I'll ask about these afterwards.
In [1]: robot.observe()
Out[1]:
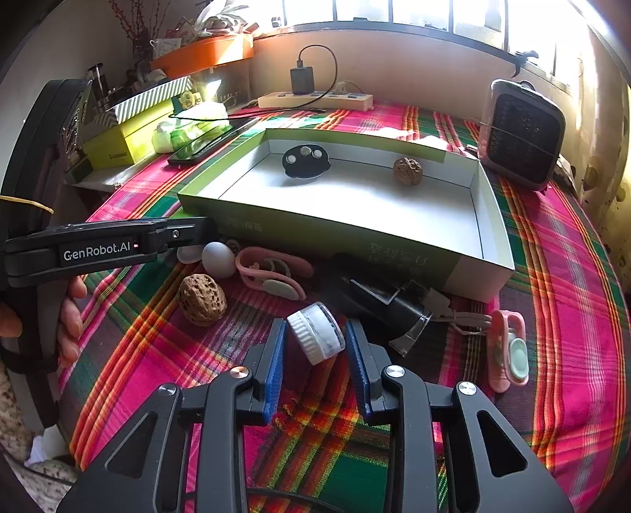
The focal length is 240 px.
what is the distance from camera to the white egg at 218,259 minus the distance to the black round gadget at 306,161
approximately -7.7 centimeters
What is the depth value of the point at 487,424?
approximately 4.8 centimeters
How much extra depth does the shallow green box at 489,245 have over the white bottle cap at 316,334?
approximately 4.2 centimeters
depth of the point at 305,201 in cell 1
approximately 20.4 centimeters
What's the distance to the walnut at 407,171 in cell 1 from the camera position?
approximately 20.1 centimeters
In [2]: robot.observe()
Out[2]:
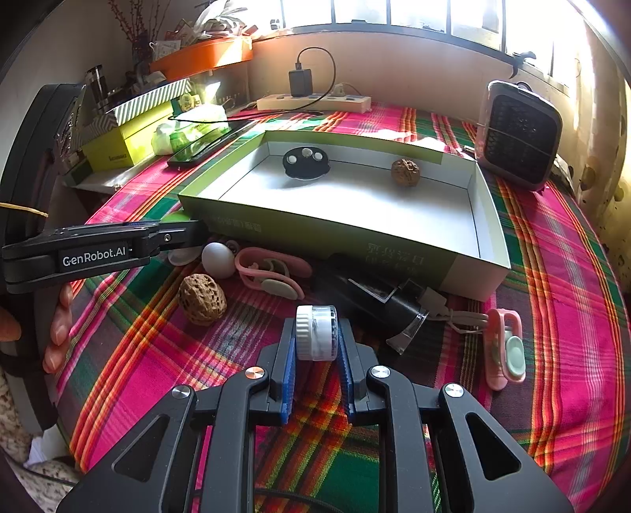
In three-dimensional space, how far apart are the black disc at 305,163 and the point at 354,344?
approximately 18.6 centimeters
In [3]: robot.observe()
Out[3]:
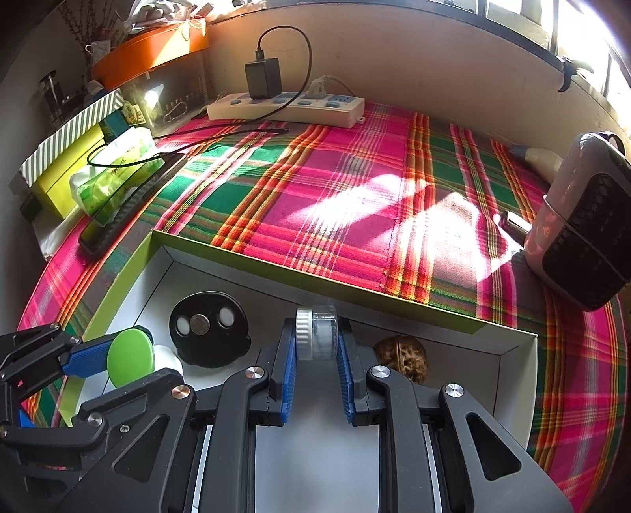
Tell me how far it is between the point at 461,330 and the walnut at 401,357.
approximately 3.7 centimeters
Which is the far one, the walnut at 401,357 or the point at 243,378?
the walnut at 401,357
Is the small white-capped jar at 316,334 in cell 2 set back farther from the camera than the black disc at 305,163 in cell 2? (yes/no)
no
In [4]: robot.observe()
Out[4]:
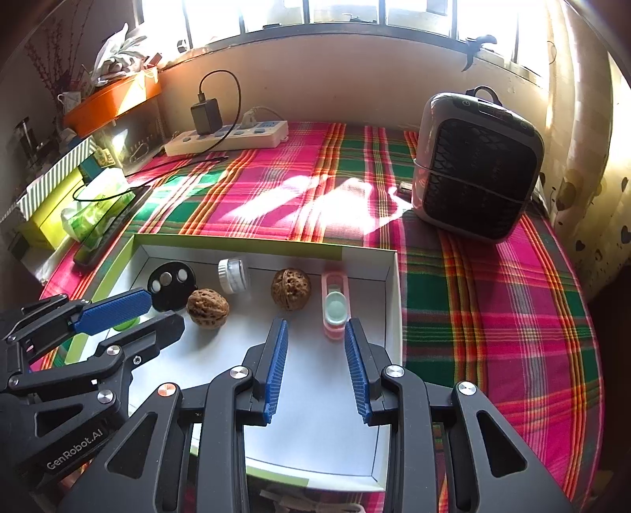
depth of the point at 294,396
approximately 13.6 centimeters
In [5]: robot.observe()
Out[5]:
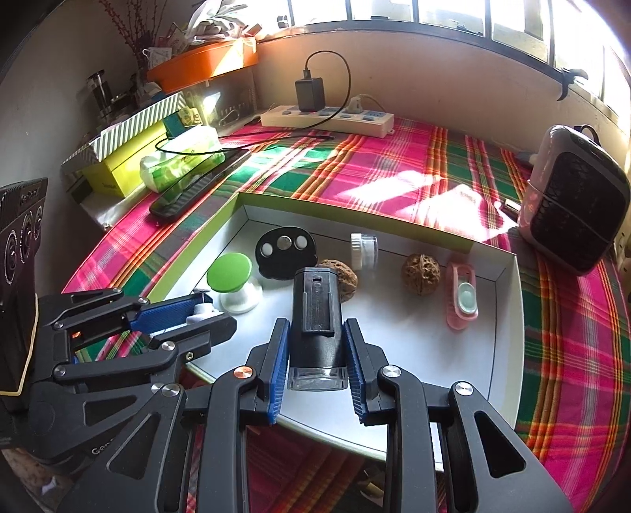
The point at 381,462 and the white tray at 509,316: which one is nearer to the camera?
the point at 381,462
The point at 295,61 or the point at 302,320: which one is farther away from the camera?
the point at 295,61
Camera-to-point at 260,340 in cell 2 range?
approximately 13.1 centimeters
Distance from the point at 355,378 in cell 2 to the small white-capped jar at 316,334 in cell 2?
approximately 3.2 centimeters
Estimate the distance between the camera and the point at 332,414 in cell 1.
approximately 10.1 centimeters
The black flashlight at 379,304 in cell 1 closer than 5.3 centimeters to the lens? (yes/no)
no
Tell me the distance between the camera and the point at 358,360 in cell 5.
approximately 8.7 centimeters
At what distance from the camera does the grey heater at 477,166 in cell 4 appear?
approximately 15.3 centimeters
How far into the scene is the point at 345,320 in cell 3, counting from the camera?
approximately 11.7 centimeters
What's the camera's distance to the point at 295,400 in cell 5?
approximately 12.9 centimeters
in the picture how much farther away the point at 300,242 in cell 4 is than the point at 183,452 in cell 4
approximately 11.8 centimeters
